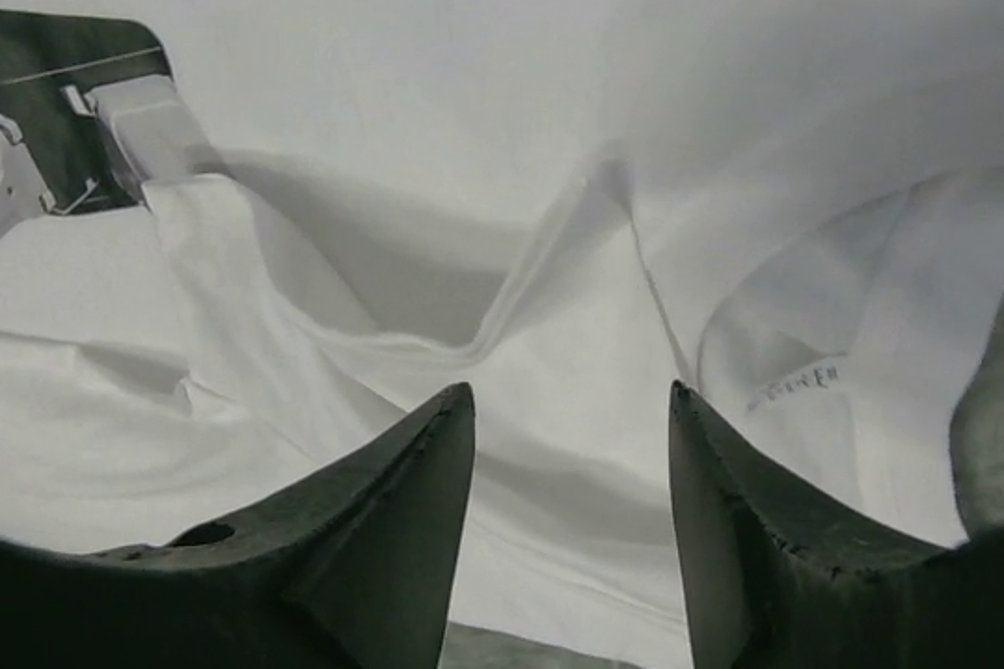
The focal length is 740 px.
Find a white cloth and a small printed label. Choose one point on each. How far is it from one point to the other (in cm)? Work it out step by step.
White cloth: pixel (792, 45), depth ≈ 16.9 cm
Small printed label: pixel (822, 375), depth ≈ 21.1 cm
Gap across the image ≈ 8.3 cm
Depth gap = 21.1 - 16.9 = 4.2 cm
Distance = √(gap across the image² + depth gap²) = √(8.3² + 4.2²) = 9.3 cm
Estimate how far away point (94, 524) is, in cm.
32.4
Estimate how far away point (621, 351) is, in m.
0.221
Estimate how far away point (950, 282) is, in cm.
19.0
